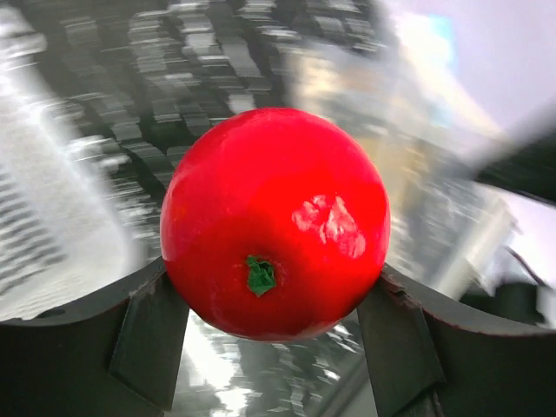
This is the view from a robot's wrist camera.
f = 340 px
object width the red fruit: 70 mm
